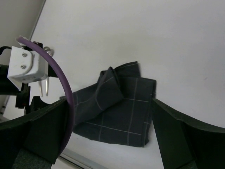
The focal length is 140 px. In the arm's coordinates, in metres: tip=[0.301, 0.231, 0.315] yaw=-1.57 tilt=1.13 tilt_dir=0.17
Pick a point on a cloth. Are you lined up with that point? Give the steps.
Cloth: at (119, 109)
Spot straight below the gripper: (146, 111)
Offset right in the picture ≈ -0.081 m
Offset up in the picture ≈ 0.006 m
Picture right, in the arm's axes = (cos(yaw), sin(yaw)) = (cos(-1.57), sin(-1.57)) = (0.001, -1.000)
Picture up, in the arm's axes = (-sin(yaw), cos(yaw)) = (1.000, 0.001)
Move = offset right · picture right + offset up · picture up = -0.081 · (0.001, -1.000) + 0.006 · (1.000, 0.001) = (0.006, 0.081) m
New position = tip + move = (0.301, 0.231) + (0.006, 0.081) = (0.307, 0.312) m
Distance to move = √(0.006² + 0.081²) = 0.081 m
Lined up (within 0.02 m)? 0.081 ≥ 0.02, so no
